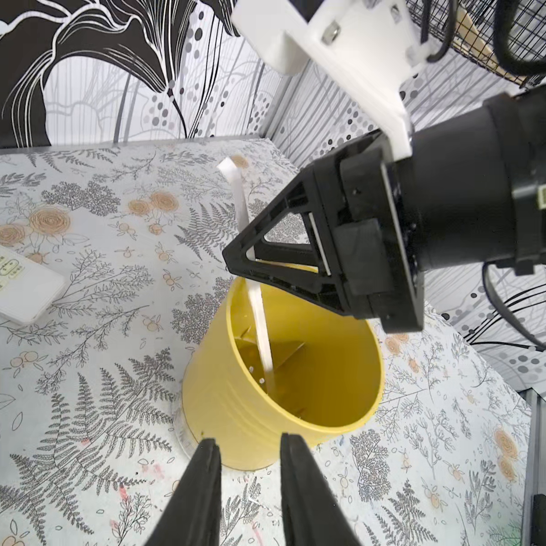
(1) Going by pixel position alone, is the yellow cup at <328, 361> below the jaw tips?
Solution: no
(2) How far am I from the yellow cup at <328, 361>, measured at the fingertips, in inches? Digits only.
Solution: 6.9
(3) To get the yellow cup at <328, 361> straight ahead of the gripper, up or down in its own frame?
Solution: down
